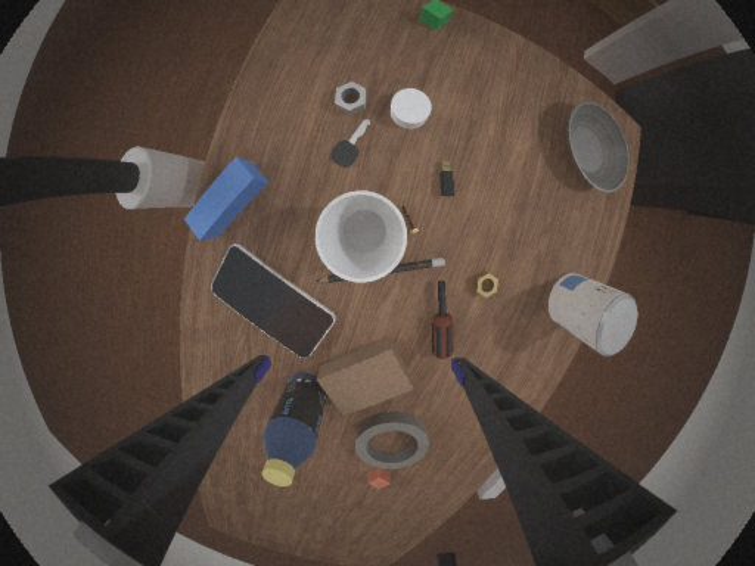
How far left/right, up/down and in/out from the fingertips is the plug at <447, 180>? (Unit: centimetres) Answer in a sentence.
Travel 8.5 cm right, 12.1 cm up and 16.1 cm forward.
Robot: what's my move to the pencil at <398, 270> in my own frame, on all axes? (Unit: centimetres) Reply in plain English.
3.4 cm right, 2.1 cm up and 17.0 cm forward, relative to the hand.
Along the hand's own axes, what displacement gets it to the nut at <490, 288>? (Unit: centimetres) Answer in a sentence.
Go 14.5 cm right, 0.0 cm up and 17.2 cm forward.
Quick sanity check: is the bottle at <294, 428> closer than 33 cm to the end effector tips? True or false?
true
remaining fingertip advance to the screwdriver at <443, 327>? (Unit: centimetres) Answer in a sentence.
I'd say 15.7 cm.
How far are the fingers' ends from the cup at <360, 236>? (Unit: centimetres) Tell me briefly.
18.3 cm.
